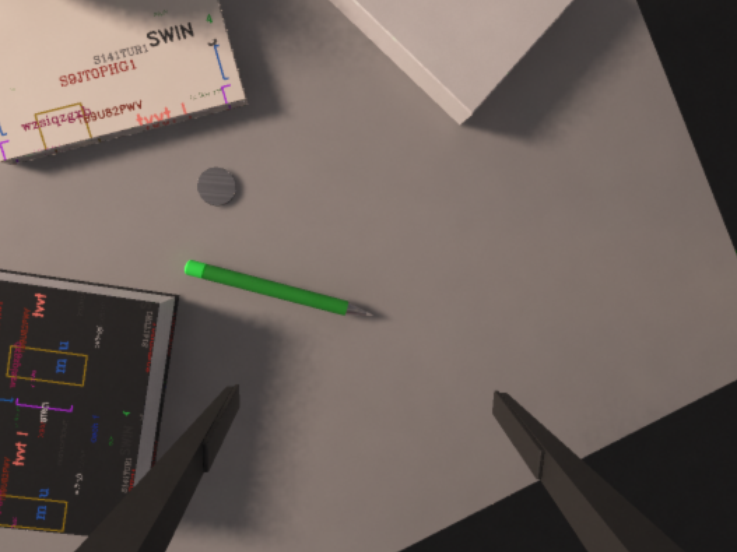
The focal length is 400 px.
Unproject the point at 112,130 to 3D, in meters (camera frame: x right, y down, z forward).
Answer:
(-0.137, -0.078, 0.200)

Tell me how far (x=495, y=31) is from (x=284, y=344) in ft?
0.686

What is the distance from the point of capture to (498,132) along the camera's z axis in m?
0.236

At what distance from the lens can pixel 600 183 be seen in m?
0.247

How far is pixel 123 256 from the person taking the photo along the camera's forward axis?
8.49 inches

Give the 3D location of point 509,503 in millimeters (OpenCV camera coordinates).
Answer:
(433, 705, 1293)

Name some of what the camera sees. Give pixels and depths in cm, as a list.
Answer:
- coin (216,186): 21.7 cm
- book (25,394): 18.9 cm
- pen (273,288): 21.9 cm

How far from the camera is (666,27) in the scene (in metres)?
1.215

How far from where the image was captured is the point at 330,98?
0.728 feet

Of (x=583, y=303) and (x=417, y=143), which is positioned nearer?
(x=417, y=143)

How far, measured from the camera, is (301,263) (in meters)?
0.229

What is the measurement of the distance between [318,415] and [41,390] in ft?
0.469

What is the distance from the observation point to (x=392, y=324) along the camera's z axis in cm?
23.9

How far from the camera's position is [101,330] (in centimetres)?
19.0

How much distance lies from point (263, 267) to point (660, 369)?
10.03 inches

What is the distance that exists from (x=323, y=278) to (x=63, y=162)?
158 mm

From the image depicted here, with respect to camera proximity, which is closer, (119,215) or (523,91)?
(119,215)

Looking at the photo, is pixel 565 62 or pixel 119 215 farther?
pixel 565 62
